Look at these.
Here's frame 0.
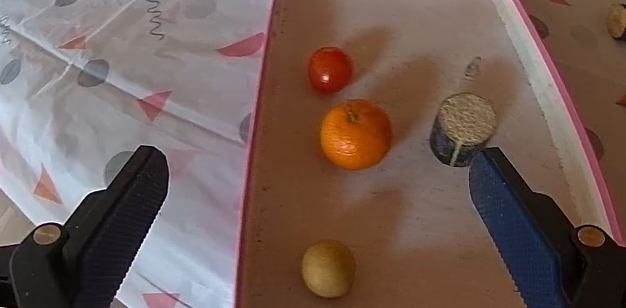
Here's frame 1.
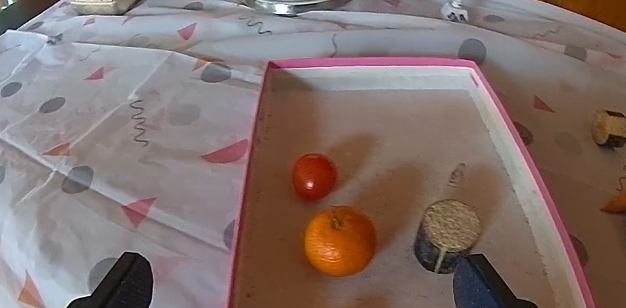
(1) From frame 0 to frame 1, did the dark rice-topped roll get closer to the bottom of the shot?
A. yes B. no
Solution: A
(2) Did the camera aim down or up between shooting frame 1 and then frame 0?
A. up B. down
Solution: B
